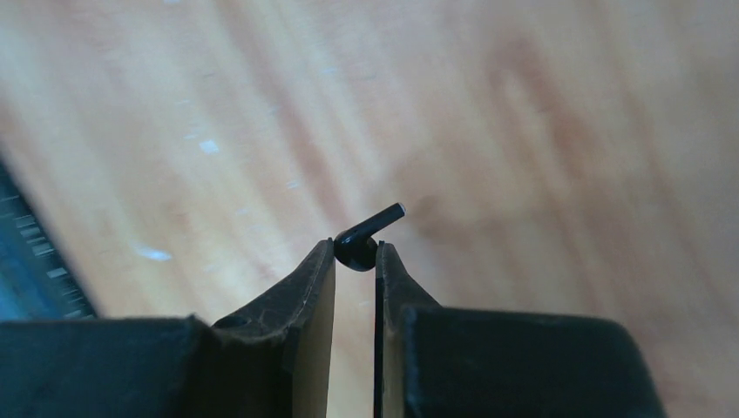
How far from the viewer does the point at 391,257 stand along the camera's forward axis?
0.396ft

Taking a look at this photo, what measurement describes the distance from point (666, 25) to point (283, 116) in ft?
0.46

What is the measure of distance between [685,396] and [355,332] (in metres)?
0.14

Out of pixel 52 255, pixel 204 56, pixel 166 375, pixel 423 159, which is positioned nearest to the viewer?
pixel 166 375

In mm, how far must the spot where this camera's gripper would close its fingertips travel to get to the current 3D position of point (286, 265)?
66

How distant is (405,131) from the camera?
0.484 ft

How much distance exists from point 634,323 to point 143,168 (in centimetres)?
26.0

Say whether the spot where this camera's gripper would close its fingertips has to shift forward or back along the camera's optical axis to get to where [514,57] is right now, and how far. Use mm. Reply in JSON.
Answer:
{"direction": "back", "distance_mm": 27}

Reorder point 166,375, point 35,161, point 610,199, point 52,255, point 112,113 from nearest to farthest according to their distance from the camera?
point 166,375
point 610,199
point 112,113
point 35,161
point 52,255

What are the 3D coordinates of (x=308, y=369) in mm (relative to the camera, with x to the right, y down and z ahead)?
(-12, 34, 77)

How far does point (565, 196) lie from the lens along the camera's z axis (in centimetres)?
13.1

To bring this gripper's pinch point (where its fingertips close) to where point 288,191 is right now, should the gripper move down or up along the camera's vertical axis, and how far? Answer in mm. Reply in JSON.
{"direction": "up", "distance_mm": 26}

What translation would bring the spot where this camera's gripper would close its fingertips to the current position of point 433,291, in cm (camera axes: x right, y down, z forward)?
(3.6, 2.0, 1.8)

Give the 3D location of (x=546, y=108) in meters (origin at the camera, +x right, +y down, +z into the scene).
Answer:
(0.060, -0.033, 0.124)

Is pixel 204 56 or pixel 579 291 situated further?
pixel 204 56

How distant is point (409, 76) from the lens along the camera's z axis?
0.14 metres

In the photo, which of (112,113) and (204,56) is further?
(112,113)

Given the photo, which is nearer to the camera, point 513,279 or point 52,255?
point 513,279

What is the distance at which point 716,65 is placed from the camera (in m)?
0.10

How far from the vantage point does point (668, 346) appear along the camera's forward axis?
133 millimetres

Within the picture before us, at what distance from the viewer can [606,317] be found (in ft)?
0.46

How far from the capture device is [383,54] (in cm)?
14.1

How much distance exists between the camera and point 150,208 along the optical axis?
0.781 feet

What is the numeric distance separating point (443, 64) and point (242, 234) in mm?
139

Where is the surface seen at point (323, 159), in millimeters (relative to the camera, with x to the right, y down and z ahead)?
(-19, -21, 169)

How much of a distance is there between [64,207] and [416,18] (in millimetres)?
301

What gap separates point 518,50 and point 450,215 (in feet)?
0.21
